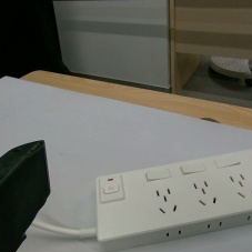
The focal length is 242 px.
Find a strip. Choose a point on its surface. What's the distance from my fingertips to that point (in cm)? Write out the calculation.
Where the fingertips would meet: pixel (156, 147), depth ~ 11.2 cm
Strip: pixel (185, 196), depth ~ 26.5 cm
Forward = object depth - fingertip depth = 26.5 - 11.2 = 15.3 cm
Right of the fingertips ~ 4.5 cm
Down from the fingertips ~ 6.4 cm
Straight-line distance = sqrt(forward**2 + right**2 + down**2) = sqrt(15.3**2 + 4.5**2 + 6.4**2) = 17.2 cm
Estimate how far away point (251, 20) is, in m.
1.226
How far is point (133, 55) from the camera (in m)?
1.623
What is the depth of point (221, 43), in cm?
136.3
